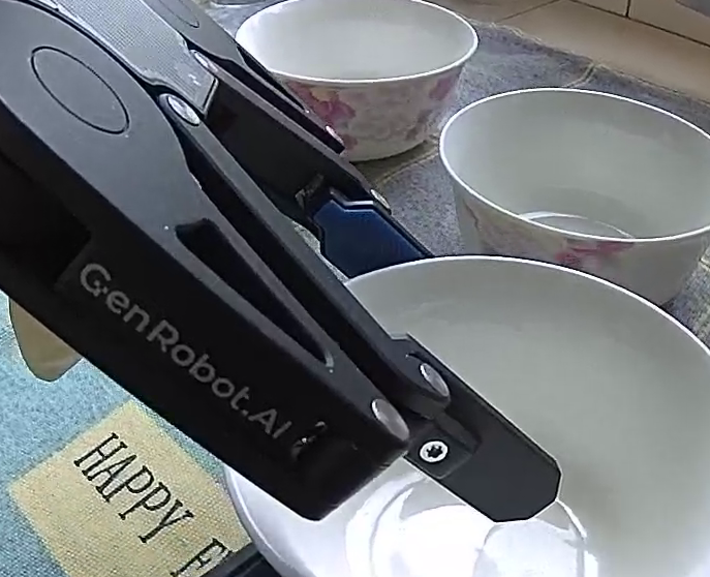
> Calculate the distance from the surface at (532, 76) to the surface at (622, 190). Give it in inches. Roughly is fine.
6in
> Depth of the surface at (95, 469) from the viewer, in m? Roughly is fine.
0.23m
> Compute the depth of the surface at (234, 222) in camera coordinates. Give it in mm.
115mm
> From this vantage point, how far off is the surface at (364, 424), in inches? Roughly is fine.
4in
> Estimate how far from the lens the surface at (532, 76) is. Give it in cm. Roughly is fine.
43cm
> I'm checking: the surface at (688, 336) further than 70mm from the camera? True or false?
True
